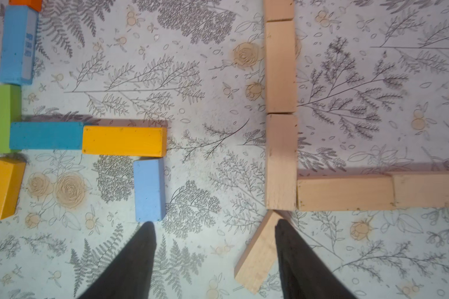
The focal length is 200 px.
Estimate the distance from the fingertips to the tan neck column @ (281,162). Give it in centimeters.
Around 12.3 cm, I'd say.

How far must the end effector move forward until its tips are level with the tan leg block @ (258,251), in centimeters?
Close to 6.0 cm.

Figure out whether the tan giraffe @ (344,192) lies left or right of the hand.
Right!

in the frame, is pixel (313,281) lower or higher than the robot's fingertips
Pixel (313,281) is lower in the frame.

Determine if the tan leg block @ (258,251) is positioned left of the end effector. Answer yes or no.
No

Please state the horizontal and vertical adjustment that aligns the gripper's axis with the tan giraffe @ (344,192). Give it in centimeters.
You'd move 12.5 cm right and 5.6 cm down.

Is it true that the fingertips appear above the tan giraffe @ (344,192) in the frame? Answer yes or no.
No.

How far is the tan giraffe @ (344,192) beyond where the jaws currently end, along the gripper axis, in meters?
0.082 m in the pointing direction.

